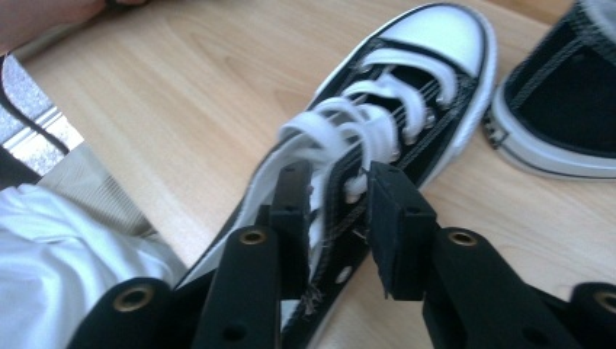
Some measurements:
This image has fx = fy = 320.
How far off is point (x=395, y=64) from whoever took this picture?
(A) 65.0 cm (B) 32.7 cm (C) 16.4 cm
(C)
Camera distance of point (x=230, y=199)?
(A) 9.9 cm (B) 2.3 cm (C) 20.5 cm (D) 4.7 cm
(C)
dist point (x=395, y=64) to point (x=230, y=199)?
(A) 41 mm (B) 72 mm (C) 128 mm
(C)
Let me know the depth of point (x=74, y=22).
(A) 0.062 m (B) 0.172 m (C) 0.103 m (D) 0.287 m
(D)
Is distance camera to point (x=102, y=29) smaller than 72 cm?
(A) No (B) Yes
(B)
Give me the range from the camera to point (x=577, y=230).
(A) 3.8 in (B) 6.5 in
(B)
